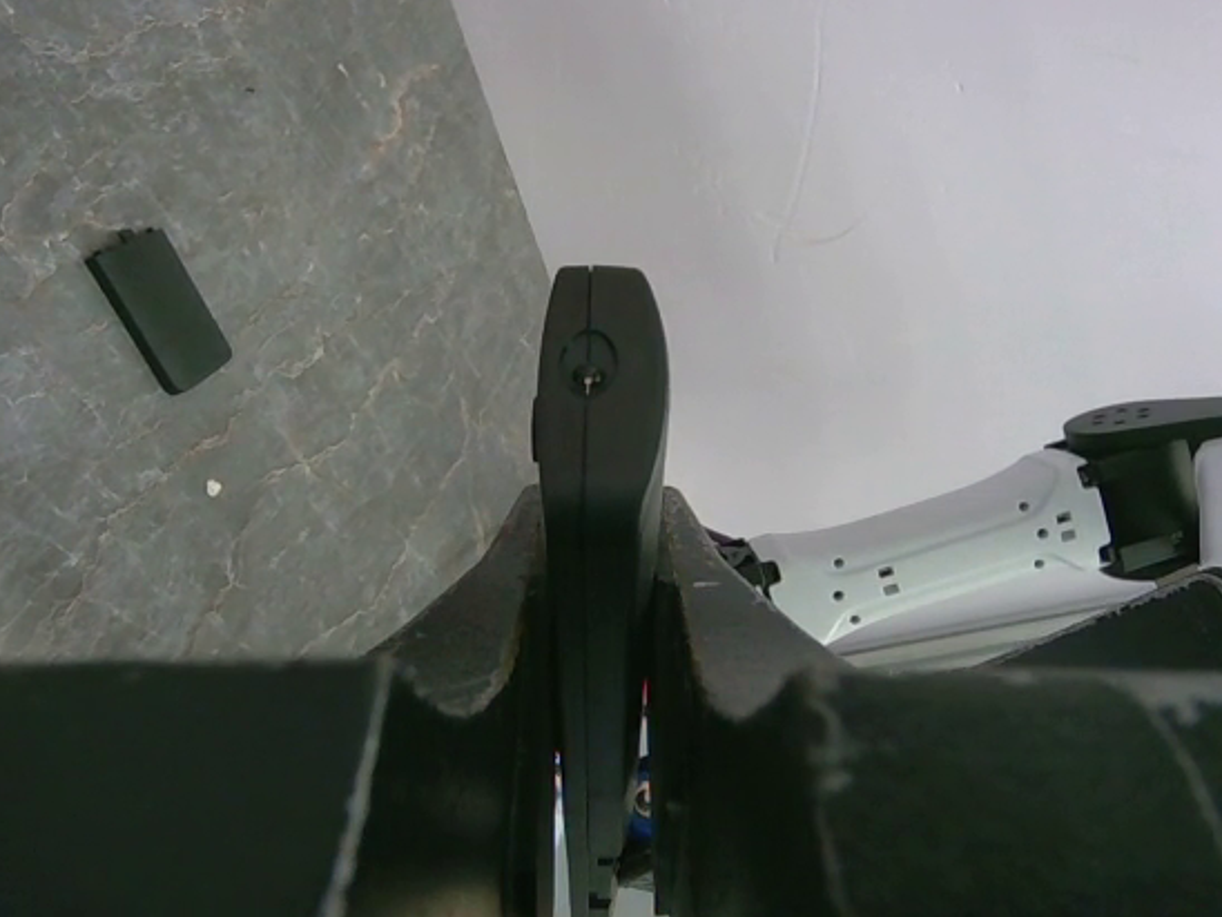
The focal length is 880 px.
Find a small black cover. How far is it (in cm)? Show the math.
Position in the image: (143, 277)
Opposite edges: (119, 238), (204, 377)
Span in pixels = √((204 − 119)² + (377 − 238)²) = 163 px
Physical span ≈ 5.8 cm
Depth = focal length × physical span ÷ span in pixels = 880 × 5.8 ÷ 163 = 31.3 cm
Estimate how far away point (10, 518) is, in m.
0.251
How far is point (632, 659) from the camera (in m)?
0.098
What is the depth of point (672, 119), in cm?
74.4
